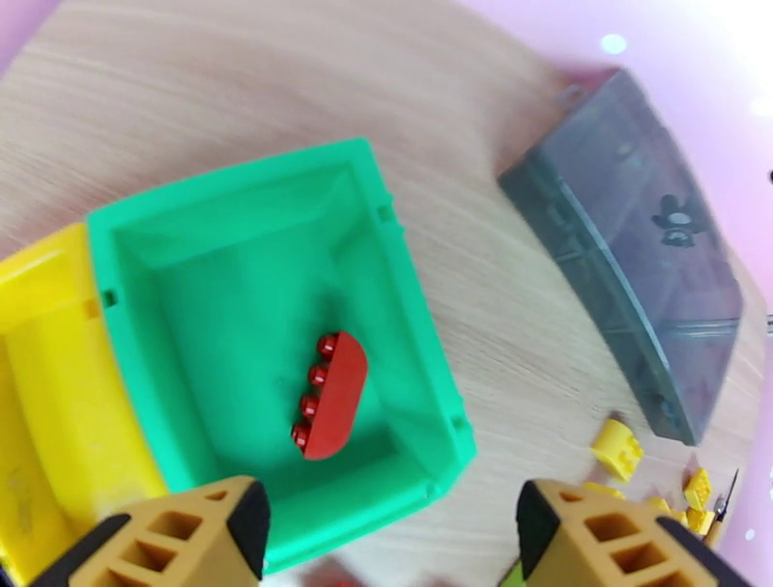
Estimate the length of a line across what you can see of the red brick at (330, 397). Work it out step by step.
Real size ≈ 6.3 cm
Opposite edges: (313, 460), (349, 334)
Size in the image = sqrt((349 - 313)^2 + (460 - 334)^2) = 131 px
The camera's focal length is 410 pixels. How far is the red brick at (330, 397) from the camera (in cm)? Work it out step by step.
Depth = focal length * real size / size in the image = 410 * 6.3 / 131 = 19.7 cm
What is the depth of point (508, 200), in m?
0.28
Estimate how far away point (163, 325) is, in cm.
18.1
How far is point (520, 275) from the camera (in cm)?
27.3
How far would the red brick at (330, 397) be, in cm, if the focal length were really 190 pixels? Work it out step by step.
Depth = focal length * real size / size in the image = 190 * 6.3 / 131 = 9.1 cm
